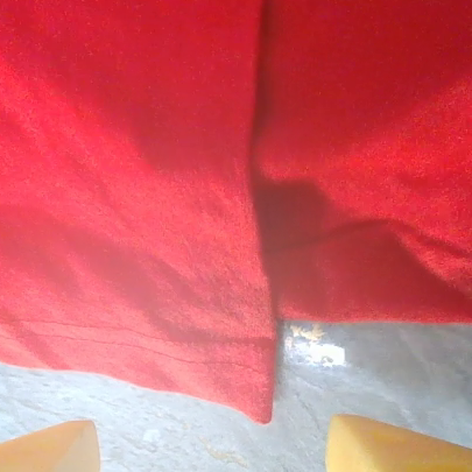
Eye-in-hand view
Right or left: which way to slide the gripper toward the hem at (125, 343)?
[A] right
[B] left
B
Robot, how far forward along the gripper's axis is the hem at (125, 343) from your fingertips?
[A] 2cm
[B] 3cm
B
